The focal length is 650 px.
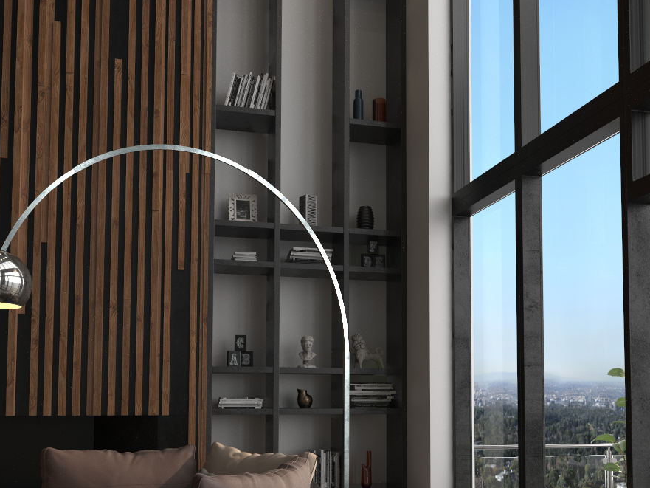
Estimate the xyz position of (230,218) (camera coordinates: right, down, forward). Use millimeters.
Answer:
(-687, -174, 4784)

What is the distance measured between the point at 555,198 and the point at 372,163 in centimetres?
201

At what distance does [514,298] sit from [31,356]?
9.76ft

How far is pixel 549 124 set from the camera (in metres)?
3.69

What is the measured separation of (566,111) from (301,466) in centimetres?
231

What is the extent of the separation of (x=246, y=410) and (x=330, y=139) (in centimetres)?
224

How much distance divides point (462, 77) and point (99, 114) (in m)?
2.46

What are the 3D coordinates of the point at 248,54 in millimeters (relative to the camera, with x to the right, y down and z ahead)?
(-590, -1425, 5267)

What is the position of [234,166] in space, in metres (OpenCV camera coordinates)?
(-0.45, -0.38, 3.35)

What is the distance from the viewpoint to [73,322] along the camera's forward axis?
4.05m

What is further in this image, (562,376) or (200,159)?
(200,159)

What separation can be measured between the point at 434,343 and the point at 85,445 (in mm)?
2513

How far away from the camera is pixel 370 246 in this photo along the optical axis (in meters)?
4.92

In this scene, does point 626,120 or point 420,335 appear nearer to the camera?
point 626,120

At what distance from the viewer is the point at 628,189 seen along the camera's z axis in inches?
112

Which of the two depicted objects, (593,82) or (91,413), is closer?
(593,82)

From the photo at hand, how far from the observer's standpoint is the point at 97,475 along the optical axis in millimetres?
2908

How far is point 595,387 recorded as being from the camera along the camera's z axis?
3.05 m

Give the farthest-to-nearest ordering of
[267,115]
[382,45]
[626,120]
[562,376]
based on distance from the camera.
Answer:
[382,45] → [267,115] → [562,376] → [626,120]

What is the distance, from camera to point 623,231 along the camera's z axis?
112 inches

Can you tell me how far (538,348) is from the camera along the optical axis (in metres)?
3.51

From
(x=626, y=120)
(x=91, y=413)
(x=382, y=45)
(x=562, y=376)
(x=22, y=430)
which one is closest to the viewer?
(x=626, y=120)

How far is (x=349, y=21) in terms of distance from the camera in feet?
16.9
